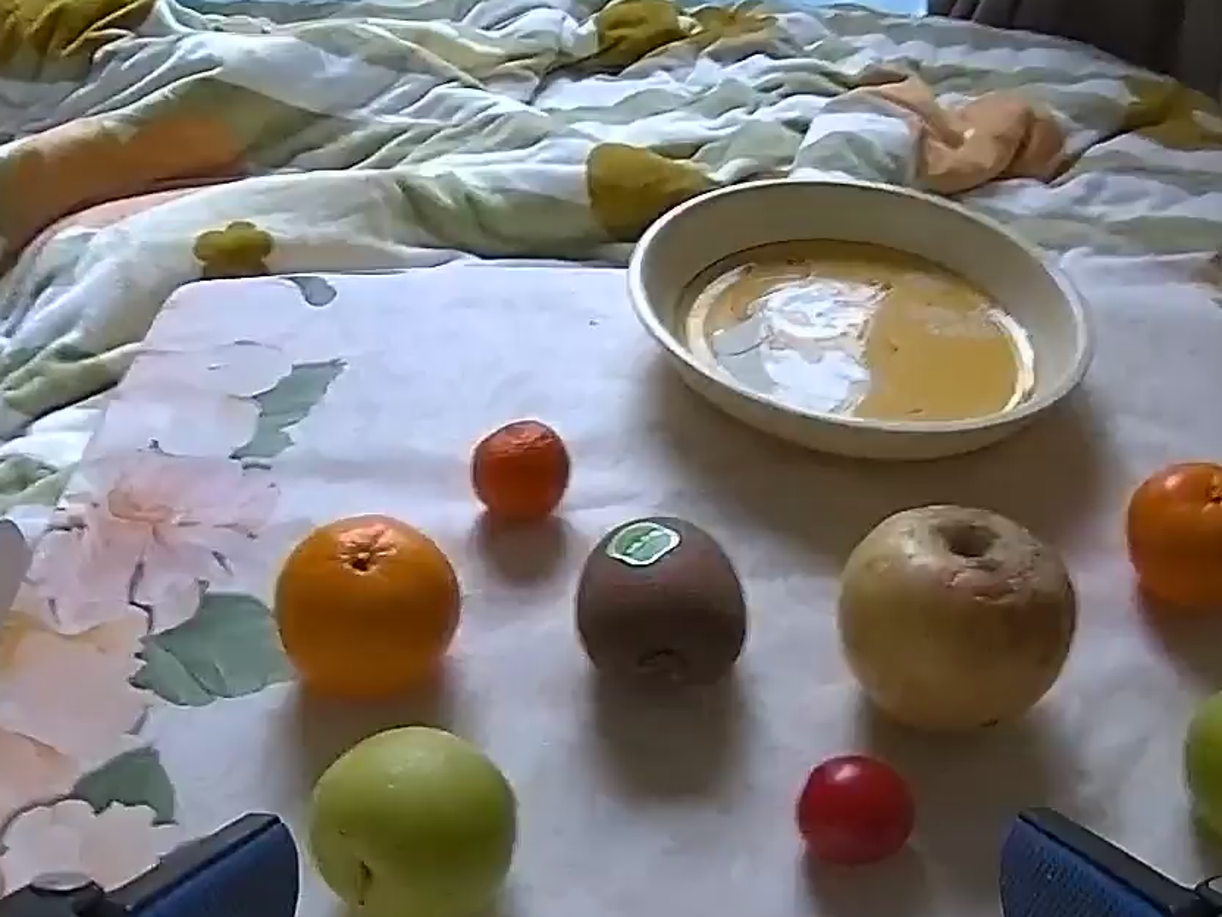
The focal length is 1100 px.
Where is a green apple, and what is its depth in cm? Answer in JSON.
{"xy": [413, 817], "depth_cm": 25.8}
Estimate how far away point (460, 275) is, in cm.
50.6
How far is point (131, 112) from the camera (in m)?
0.876
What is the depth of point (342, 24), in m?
0.981
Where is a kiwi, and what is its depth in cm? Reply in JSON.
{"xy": [658, 612], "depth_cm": 31.7}
